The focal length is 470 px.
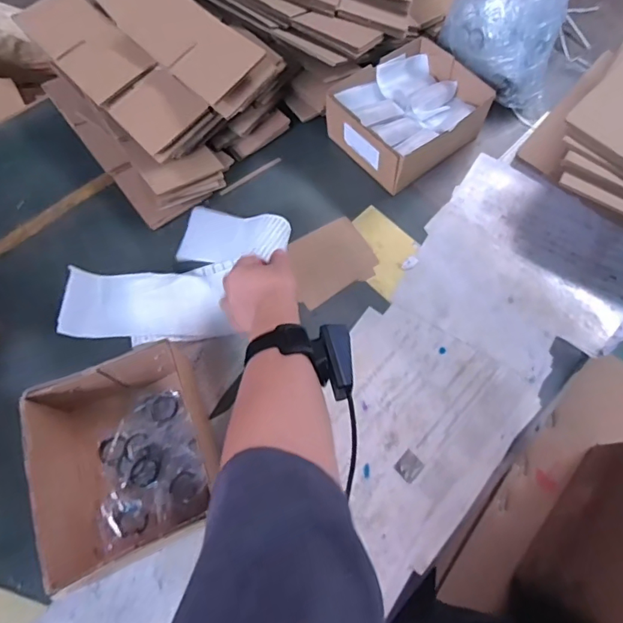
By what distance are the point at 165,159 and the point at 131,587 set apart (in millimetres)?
479

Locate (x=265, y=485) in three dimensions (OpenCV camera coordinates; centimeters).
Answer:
(-2.3, 10.2, 30.8)

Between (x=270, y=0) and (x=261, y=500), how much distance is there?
0.632 meters

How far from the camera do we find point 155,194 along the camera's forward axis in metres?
0.636

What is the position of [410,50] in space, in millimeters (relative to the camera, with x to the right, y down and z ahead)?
(158, -415, 683)

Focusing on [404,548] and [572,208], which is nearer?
[404,548]

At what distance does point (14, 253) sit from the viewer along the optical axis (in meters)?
0.687

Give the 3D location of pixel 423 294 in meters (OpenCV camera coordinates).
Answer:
(0.153, -0.025, 0.615)

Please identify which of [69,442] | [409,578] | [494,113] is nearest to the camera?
[409,578]

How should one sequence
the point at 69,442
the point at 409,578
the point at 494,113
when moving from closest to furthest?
the point at 409,578
the point at 69,442
the point at 494,113

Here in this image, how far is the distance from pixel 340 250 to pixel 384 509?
1.035 ft

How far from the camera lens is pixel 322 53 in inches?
23.42

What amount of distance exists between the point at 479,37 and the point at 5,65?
38.67 inches

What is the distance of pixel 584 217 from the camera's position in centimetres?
62.2

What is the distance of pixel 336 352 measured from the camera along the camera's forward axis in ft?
1.533

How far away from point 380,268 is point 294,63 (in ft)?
1.002

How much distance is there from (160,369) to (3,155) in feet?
1.388

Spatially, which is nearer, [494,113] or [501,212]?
[501,212]

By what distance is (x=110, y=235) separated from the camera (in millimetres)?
676

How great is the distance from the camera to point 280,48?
2.016 feet

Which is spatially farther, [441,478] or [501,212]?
[501,212]

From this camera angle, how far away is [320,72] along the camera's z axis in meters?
0.603

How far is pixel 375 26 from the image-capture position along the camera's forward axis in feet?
2.096
